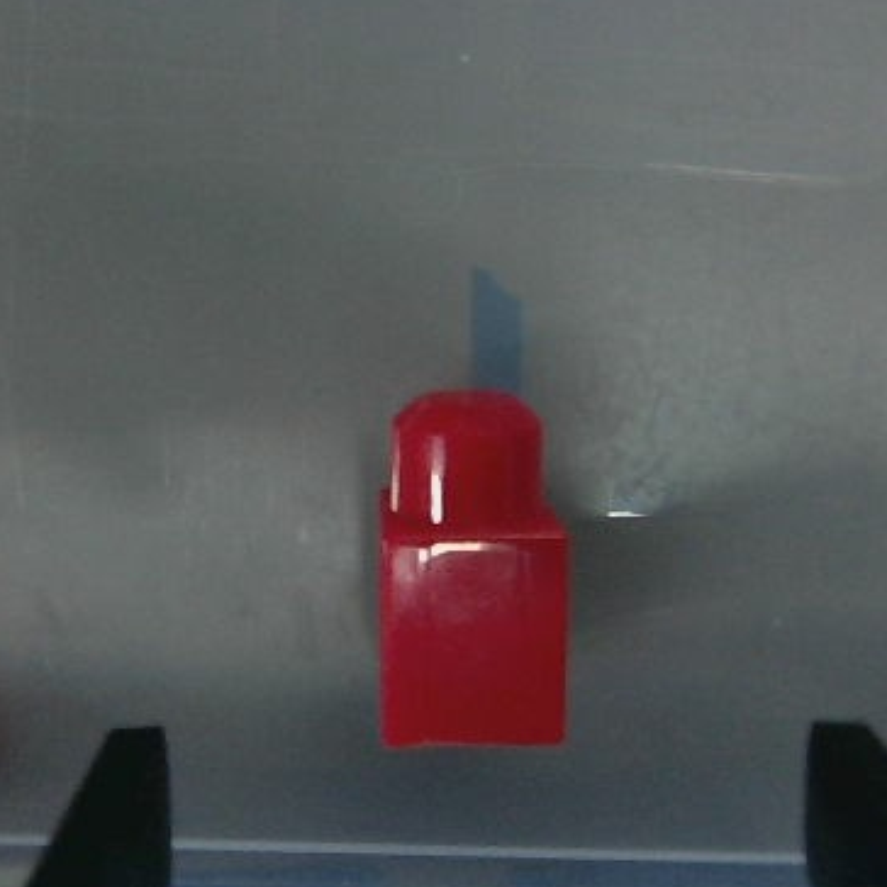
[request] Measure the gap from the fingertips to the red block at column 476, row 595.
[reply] 3.0 cm
